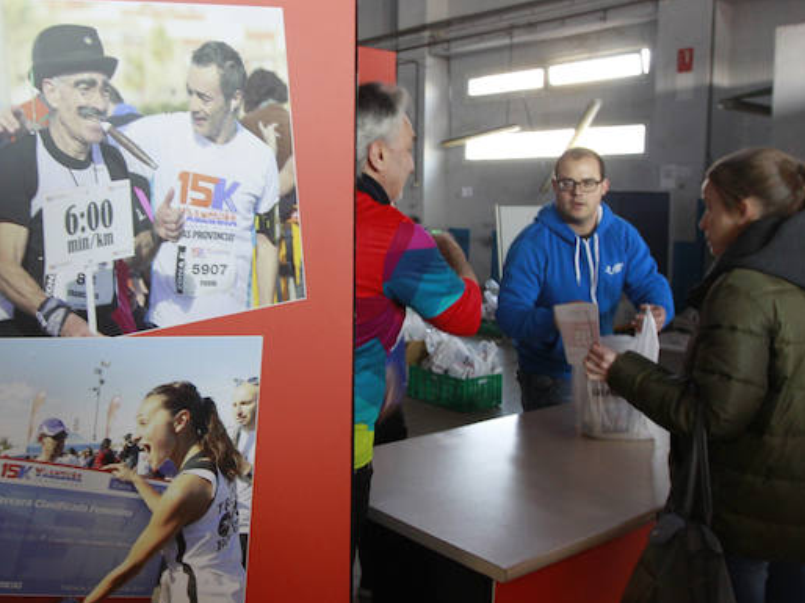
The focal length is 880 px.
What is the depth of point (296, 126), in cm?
91.8
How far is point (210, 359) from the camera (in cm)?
88.0
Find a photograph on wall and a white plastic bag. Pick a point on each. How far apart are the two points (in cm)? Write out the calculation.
Photograph on wall: pixel (36, 163), depth ≈ 78.4 cm
White plastic bag: pixel (610, 404), depth ≈ 187.0 cm
Gap in the image plane ≈ 93.1 cm
Depth gap = 187.0 − 78.4 = 108.6 cm
Distance = √(gap in the image plane² + depth gap²) = √(93.1² + 108.6²) = 143.0 cm
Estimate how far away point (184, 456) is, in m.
0.879
